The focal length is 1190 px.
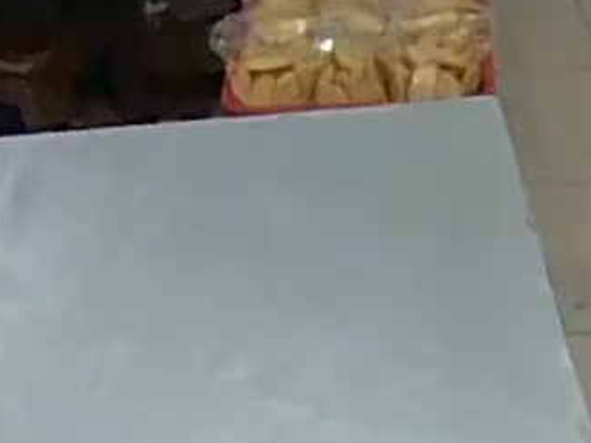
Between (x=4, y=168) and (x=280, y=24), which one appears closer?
(x=4, y=168)

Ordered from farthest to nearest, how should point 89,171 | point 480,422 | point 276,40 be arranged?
point 276,40 > point 89,171 > point 480,422

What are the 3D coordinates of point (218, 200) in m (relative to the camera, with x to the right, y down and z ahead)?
(-0.057, -0.016, 0.889)

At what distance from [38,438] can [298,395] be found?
0.523ft

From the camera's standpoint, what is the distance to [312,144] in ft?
3.050

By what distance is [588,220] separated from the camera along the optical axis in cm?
194.6

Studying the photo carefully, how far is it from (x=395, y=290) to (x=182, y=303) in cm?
14.6

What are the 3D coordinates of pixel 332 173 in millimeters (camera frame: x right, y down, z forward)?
(28, -37, 908)

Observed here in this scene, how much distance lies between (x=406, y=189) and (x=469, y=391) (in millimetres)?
193

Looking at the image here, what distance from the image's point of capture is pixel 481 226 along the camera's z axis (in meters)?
0.863

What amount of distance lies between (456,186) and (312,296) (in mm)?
150

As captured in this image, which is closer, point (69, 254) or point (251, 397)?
point (251, 397)

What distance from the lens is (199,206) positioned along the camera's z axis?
884 mm

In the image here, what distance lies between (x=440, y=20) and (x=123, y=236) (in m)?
0.996

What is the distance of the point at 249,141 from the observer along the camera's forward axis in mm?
937

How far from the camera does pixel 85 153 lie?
922 mm

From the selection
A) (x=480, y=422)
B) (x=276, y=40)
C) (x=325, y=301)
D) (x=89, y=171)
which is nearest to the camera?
(x=480, y=422)

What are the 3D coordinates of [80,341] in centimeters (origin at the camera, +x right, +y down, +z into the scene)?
(-14.3, 7.9, 79.4)

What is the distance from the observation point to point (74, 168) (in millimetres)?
909

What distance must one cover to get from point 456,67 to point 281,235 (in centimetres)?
87.8

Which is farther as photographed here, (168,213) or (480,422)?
(168,213)

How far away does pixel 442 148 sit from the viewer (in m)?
0.903

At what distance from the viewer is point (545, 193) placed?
1944 millimetres
